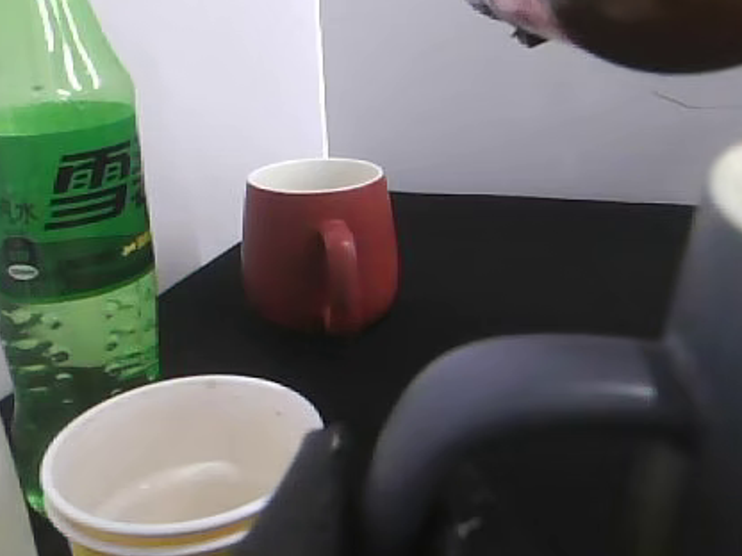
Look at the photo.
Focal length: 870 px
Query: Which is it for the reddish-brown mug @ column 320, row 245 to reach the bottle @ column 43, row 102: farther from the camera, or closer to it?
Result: closer
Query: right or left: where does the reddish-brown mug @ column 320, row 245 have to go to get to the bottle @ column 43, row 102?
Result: left
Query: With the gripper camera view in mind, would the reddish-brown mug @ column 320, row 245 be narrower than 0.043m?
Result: no
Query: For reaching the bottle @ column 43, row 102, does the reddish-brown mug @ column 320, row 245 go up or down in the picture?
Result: up
